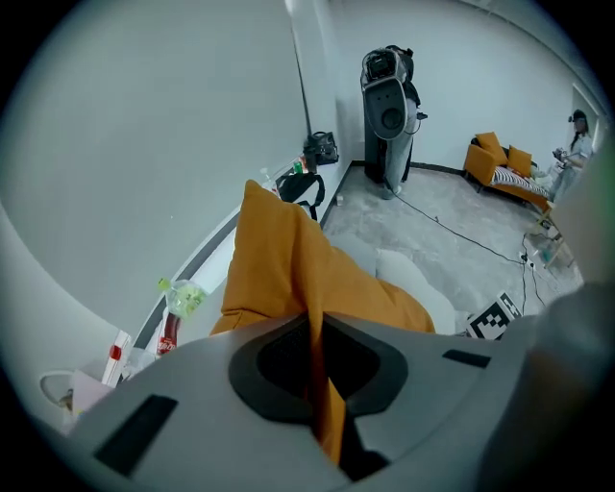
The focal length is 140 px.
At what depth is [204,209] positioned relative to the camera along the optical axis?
46.0cm

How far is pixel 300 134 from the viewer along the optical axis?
103.0 cm

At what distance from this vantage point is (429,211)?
1105mm

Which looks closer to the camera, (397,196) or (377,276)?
(377,276)

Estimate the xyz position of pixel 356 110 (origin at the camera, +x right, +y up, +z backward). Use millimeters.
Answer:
(634, 1800, -1534)

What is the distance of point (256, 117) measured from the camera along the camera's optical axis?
581 mm

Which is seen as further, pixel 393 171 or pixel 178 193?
pixel 393 171

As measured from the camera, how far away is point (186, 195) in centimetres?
38.7

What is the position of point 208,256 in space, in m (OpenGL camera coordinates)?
(-0.449, -0.062, -0.565)

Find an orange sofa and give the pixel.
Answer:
[499,162]

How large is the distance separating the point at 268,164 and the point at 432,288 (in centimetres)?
98.7

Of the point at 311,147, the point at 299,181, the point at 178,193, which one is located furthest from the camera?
the point at 311,147

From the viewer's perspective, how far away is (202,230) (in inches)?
18.30

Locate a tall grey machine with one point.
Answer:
(388, 105)

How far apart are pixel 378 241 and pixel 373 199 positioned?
590mm

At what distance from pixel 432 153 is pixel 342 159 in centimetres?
149.7

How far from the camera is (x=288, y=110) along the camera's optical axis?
814 millimetres

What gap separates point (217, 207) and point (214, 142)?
25.5 centimetres

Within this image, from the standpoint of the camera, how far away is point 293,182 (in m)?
0.79
